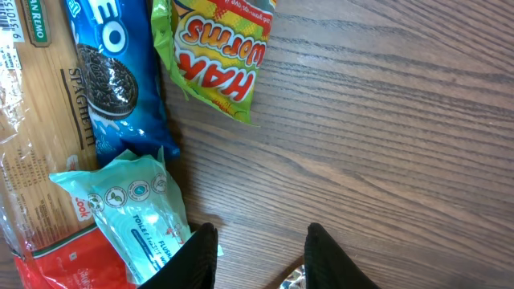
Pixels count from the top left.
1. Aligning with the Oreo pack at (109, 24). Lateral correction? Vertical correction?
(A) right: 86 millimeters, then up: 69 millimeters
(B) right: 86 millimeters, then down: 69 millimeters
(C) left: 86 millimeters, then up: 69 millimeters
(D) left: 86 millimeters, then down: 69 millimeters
C
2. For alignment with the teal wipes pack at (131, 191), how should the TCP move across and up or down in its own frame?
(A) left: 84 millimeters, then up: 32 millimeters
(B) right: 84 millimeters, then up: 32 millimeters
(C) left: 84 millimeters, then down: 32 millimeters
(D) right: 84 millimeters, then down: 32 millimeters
C
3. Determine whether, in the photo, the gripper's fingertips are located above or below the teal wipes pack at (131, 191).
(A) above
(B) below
B
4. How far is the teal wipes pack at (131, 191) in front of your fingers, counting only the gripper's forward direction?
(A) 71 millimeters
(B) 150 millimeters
A
